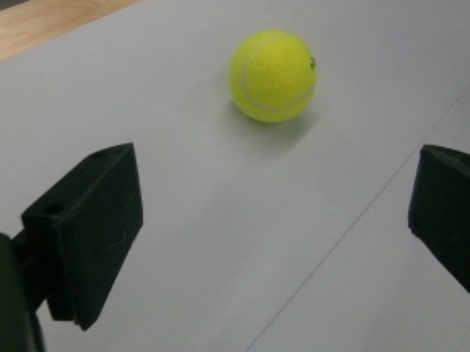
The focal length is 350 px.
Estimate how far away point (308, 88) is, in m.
0.251
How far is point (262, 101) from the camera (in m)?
0.247
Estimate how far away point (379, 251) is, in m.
0.235
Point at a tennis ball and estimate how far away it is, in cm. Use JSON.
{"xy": [272, 62], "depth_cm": 23.6}
